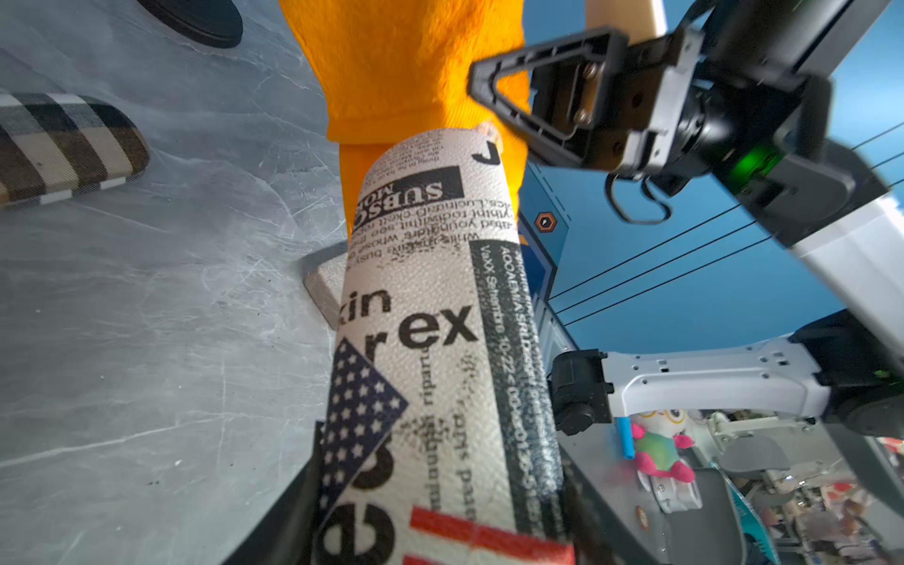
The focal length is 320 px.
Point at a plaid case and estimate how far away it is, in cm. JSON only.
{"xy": [73, 148], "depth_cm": 21.3}
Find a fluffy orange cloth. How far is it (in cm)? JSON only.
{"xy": [391, 55], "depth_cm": 15.8}
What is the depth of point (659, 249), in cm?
65.5
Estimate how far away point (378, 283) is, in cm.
9.9
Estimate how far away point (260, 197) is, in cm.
33.8
